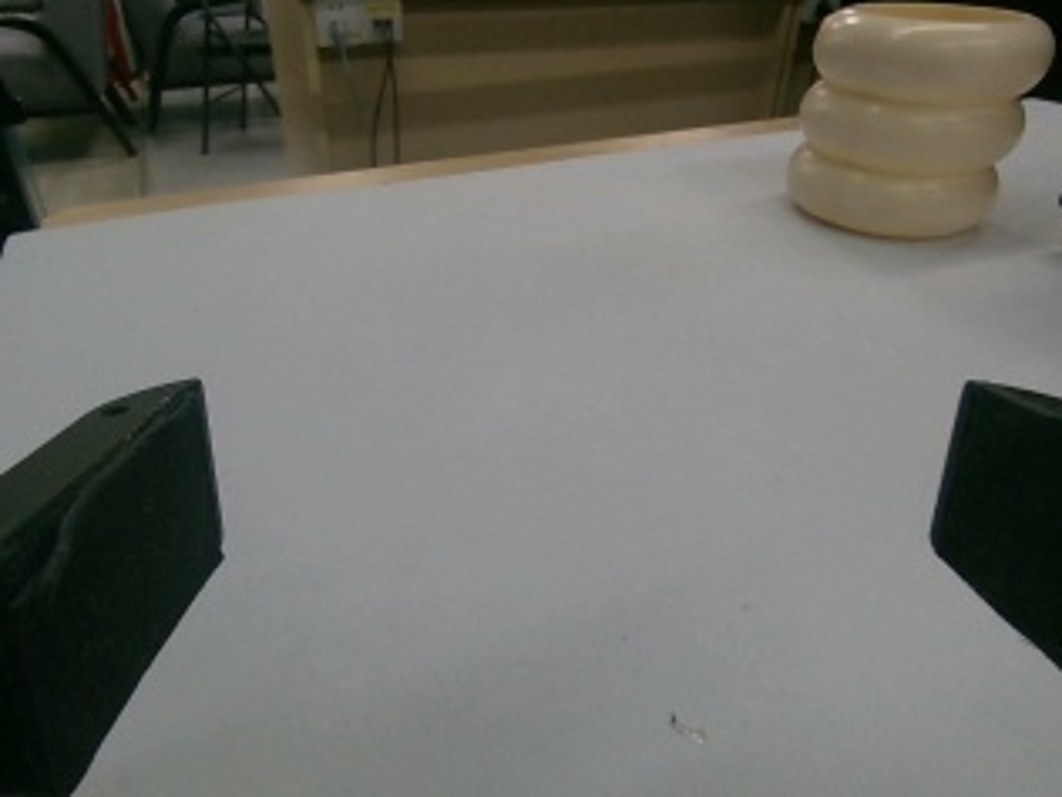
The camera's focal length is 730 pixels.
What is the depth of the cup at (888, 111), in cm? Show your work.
True span ≈ 10.2 cm
Endpoints: (806, 95), (1020, 138)
Span in pixels = √((1020 - 806)² + (138 - 95)²) = 218 px
Depth = focal length · true span / span in pixels = 730 · 10.2 / 218 = 34.2 cm
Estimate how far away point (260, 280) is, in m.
0.333
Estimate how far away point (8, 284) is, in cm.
33.3
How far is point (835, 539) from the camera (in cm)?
19.5
